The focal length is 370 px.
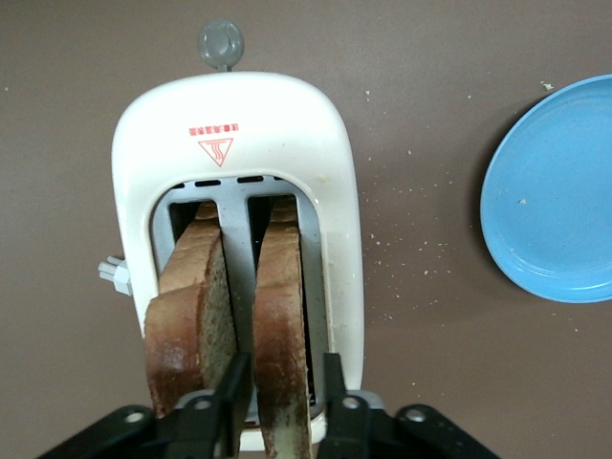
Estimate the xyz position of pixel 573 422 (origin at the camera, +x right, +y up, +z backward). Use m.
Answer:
(0.291, -0.208, -0.406)

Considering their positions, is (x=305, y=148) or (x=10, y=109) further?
(x=10, y=109)

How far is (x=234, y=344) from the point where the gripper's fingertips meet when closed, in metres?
0.055

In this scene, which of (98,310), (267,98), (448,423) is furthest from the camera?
(98,310)

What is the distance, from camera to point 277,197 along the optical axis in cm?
21.0

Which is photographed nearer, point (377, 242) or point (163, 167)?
point (163, 167)

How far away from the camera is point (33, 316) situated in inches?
15.20

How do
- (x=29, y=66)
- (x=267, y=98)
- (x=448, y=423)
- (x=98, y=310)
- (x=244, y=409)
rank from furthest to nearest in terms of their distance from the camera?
(x=98, y=310), (x=29, y=66), (x=267, y=98), (x=244, y=409), (x=448, y=423)

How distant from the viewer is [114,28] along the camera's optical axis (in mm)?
314

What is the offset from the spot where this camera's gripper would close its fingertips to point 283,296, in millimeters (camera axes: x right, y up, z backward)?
(1, 38, 23)

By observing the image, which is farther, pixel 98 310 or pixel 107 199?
pixel 98 310

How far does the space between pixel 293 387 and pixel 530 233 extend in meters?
0.305

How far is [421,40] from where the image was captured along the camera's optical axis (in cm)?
31.1

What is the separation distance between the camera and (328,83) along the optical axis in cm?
32.2

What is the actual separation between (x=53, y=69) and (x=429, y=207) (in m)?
0.360

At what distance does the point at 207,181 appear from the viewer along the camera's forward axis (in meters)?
0.190

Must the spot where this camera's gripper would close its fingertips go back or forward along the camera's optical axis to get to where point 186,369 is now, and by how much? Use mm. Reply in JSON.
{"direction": "back", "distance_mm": 30}

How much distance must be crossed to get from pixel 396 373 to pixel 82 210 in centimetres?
35.8

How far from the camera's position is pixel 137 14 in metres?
0.311

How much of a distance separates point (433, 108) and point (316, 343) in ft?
0.765

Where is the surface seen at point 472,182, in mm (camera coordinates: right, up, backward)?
(151, 48, -341)

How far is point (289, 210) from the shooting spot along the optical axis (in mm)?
209

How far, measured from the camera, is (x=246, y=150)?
180 mm

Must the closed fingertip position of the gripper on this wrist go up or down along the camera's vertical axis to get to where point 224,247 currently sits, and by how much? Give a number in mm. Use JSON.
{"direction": "up", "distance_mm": 55}

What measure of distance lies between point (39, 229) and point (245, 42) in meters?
0.268

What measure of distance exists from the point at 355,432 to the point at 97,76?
357 mm

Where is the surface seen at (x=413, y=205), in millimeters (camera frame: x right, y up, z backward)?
(98, 27, -348)
